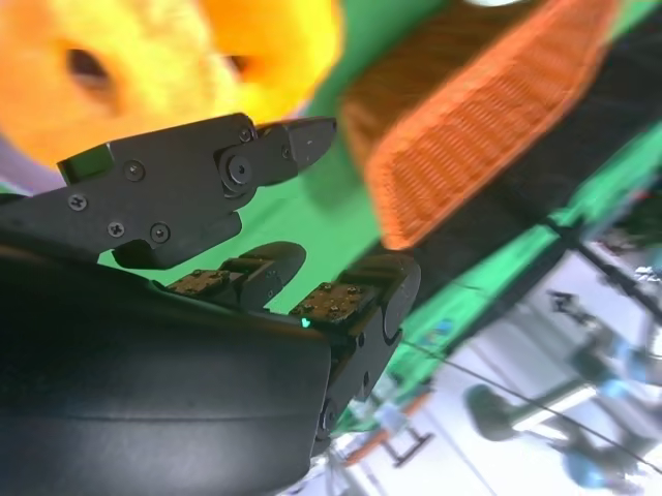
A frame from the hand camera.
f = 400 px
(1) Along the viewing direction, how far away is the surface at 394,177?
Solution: 42.3 cm
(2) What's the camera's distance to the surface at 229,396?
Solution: 7.8 cm
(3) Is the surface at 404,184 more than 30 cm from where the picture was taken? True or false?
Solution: true
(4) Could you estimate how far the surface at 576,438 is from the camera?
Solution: 135.7 cm
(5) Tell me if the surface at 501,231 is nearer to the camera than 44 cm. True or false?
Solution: false
